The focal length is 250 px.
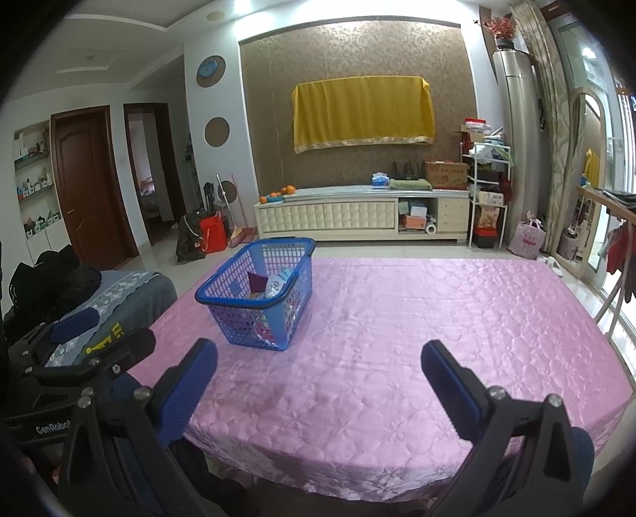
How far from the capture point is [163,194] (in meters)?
3.045

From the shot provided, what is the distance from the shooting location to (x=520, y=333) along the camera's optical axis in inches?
13.77

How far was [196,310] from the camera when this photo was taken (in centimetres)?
54.9

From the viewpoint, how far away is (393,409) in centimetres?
28.7

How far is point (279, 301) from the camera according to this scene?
344 mm

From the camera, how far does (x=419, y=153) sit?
1.680 m

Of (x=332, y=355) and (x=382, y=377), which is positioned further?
(x=332, y=355)

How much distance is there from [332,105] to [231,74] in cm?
101.4

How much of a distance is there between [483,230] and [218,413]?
191.0cm

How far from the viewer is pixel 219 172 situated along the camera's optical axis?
6.692 feet

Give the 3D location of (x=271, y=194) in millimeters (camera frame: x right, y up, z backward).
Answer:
(-383, 614, -1875)

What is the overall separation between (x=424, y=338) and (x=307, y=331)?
22.2cm

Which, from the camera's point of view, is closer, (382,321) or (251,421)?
(251,421)

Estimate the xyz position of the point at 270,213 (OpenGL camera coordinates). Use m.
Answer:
(-0.378, 0.449, -1.844)

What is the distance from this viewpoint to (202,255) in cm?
195.1

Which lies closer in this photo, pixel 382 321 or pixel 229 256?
pixel 382 321

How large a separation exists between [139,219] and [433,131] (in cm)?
319.0
